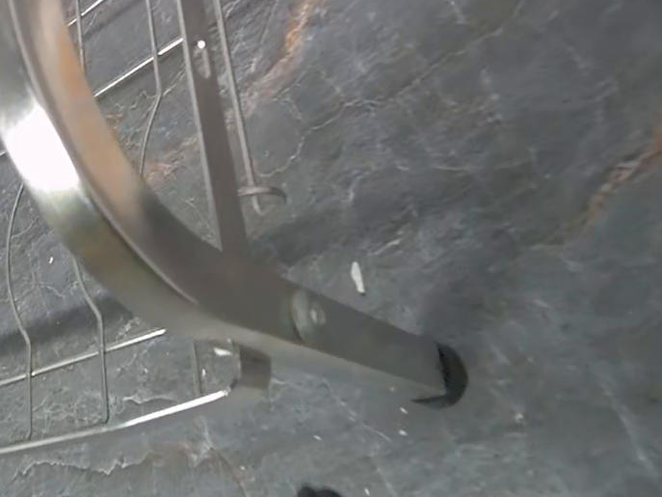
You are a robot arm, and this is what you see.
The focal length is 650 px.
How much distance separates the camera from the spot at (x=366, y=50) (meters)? 0.229 meters
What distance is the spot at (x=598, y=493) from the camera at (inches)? 7.3 inches
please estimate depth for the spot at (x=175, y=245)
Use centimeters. 10.1 centimeters
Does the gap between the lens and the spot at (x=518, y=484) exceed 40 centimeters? no
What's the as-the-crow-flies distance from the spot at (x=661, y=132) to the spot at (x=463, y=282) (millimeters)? 55 millimeters
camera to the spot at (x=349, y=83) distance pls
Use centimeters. 23.0 centimeters
